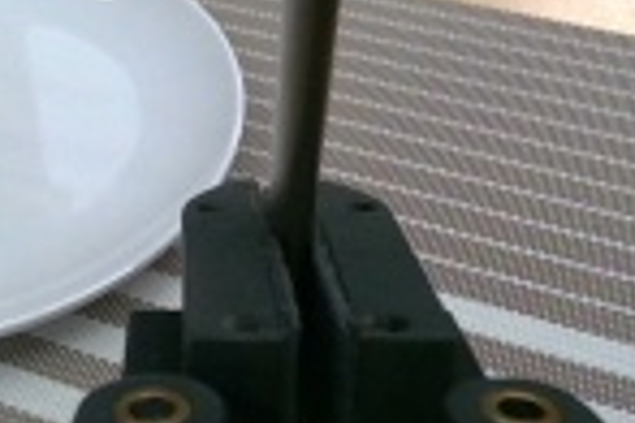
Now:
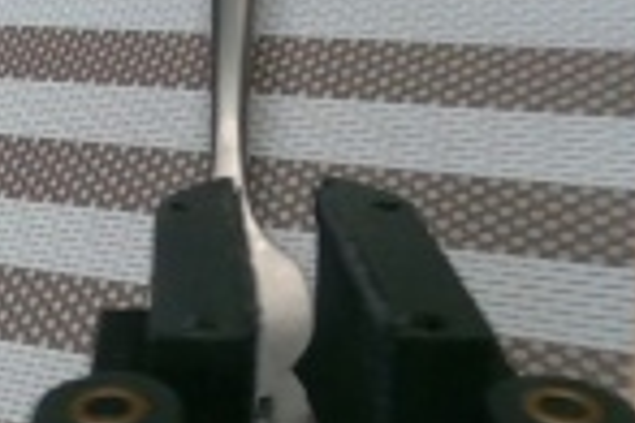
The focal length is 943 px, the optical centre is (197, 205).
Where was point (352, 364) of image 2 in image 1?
on the gripper
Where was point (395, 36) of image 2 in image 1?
hidden
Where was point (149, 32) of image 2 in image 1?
hidden
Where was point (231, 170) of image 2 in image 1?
out of view
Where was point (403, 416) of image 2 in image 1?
on the gripper
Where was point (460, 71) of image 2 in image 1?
out of view
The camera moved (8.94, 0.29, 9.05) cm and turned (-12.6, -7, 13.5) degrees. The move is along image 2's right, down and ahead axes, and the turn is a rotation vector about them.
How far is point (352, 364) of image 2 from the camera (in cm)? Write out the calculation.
Match in image 1: it moves with the camera, so can't triangulate
Depth ≈ 8.2 cm
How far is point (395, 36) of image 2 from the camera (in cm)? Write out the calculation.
Match in image 1: hidden, so can't triangulate
Depth ≈ 14.4 cm
